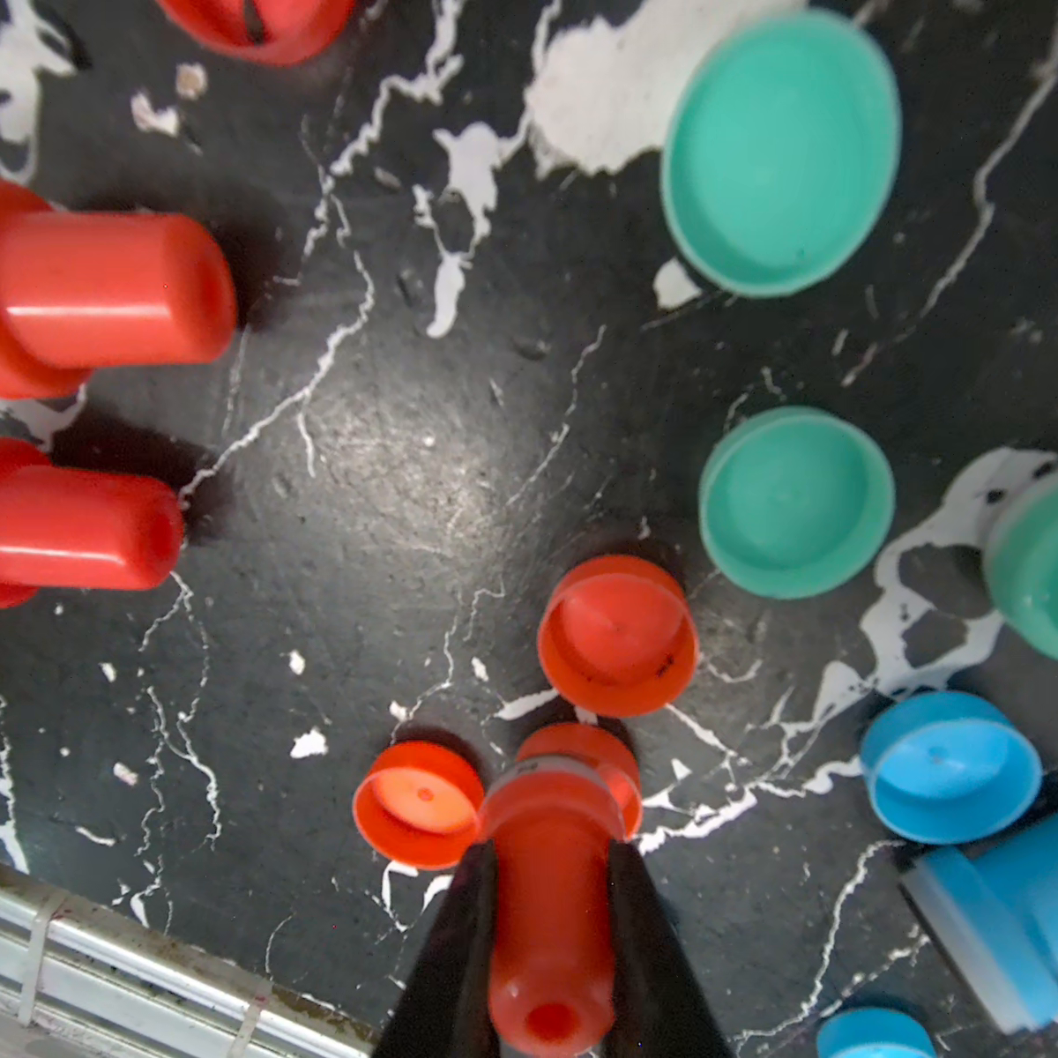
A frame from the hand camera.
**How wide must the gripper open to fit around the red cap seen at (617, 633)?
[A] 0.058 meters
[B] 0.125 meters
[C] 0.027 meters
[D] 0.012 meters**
[C] 0.027 meters

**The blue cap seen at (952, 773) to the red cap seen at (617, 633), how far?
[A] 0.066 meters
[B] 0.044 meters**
[A] 0.066 meters

